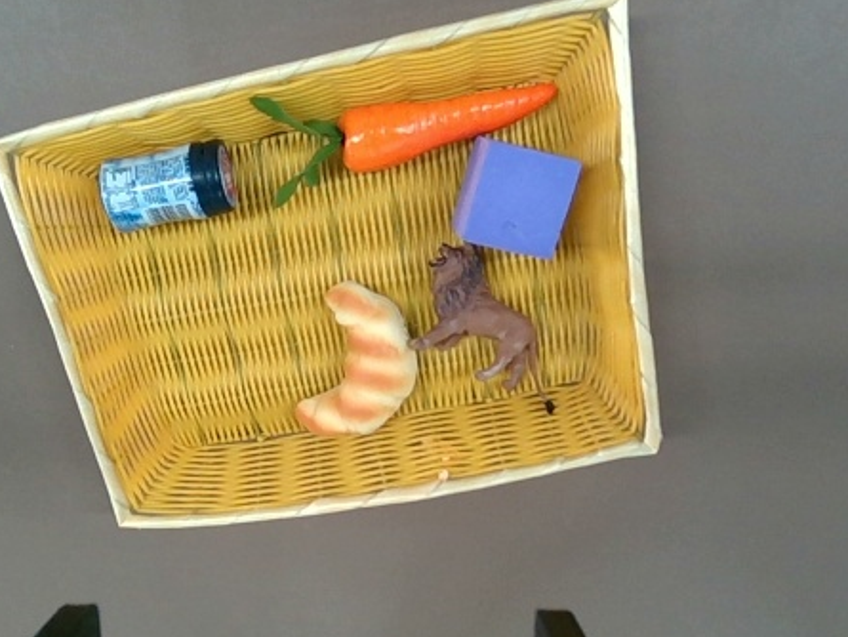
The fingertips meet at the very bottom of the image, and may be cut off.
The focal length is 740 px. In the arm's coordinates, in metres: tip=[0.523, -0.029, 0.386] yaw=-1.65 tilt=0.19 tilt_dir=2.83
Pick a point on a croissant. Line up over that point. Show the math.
Croissant: pixel (380, 363)
Spot straight below the gripper: (376, 285)
Gap right in the picture ≈ 0.003 m
Gap up in the picture ≈ -0.047 m
Picture right, in the arm's axes = (cos(yaw), sin(yaw)) = (cos(-1.65), sin(-1.65)) = (-0.079, -0.997)
Picture up, in the arm's axes = (-sin(yaw), cos(yaw)) = (0.997, -0.079)
Move = gap right * picture right + gap up * picture up = 0.003 * (-0.079, -0.997) + (-0.047) * (0.997, -0.079) = (-0.047, 0.001) m
Target = tip + move = (0.523, -0.029) + (-0.047, 0.001) = (0.476, -0.028) m
Distance to move = sqrt((-0.047)^2 + 0.001^2) = 0.047 m
Lined up before the move (within 0.02 m)? 0.047 >= 0.02, so no
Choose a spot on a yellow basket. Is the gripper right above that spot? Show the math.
Yellow basket: pixel (193, 327)
Spot straight below the gripper: (376, 285)
Gap right in the picture ≈ -0.137 m
Gap up in the picture ≈ -0.031 m
Picture right, in the arm's axes = (cos(yaw), sin(yaw)) = (cos(-1.65), sin(-1.65)) = (-0.079, -0.997)
Picture up, in the arm's axes = (-sin(yaw), cos(yaw)) = (0.997, -0.079)
Move = gap right * picture right + gap up * picture up = -0.137 * (-0.079, -0.997) + (-0.031) * (0.997, -0.079) = (-0.020, 0.139) m
Target = tip + move = (0.523, -0.029) + (-0.020, 0.139) = (0.503, 0.110) m
Distance to move = sqrt((-0.020)^2 + 0.139^2) = 0.140 m
Lined up (within 0.02 m)? 0.140 >= 0.02, so no
